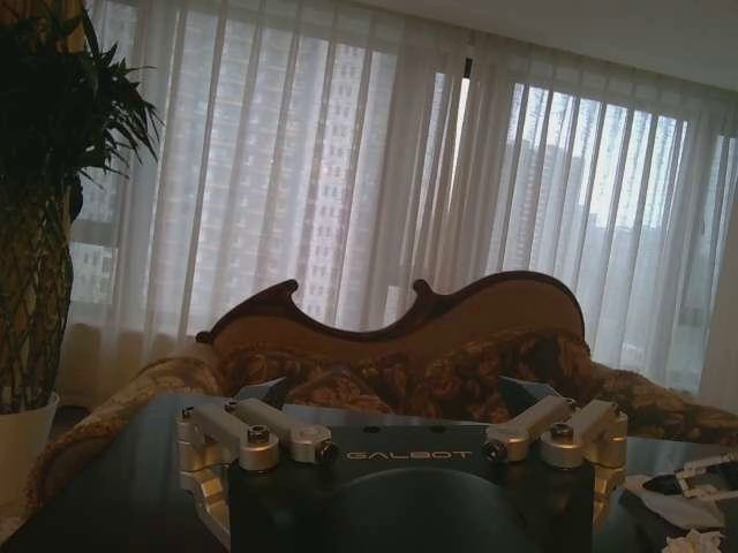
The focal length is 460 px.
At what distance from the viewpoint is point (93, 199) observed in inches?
90.10

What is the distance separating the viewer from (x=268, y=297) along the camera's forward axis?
186.1 centimetres

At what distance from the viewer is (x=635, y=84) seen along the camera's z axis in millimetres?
2704

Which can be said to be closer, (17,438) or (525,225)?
(17,438)

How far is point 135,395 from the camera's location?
1157 millimetres

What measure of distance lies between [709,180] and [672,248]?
49.2 centimetres

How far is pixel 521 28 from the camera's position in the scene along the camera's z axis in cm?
221.1

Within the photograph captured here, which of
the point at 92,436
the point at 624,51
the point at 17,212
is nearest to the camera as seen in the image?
the point at 92,436

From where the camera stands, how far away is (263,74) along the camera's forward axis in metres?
2.35

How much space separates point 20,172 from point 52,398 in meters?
0.83

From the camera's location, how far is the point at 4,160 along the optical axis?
1.47 meters

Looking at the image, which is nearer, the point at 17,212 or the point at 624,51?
the point at 17,212

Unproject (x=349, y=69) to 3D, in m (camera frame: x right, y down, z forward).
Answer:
(-0.111, -1.138, 2.420)

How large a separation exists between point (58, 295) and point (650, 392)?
212.0 cm

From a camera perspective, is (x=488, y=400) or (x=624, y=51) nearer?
(x=488, y=400)

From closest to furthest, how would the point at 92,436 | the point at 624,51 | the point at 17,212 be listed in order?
the point at 92,436 → the point at 17,212 → the point at 624,51

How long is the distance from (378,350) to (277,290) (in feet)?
1.57

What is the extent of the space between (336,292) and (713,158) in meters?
2.50

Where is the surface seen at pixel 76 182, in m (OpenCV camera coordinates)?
(-1.121, -0.380, 1.716)

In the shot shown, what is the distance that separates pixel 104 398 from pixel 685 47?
132.20 inches

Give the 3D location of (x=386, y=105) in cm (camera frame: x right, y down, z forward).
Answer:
(8.8, -96.3, 246.7)

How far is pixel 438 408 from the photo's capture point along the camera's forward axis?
165.3 cm

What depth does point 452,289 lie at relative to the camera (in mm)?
2584
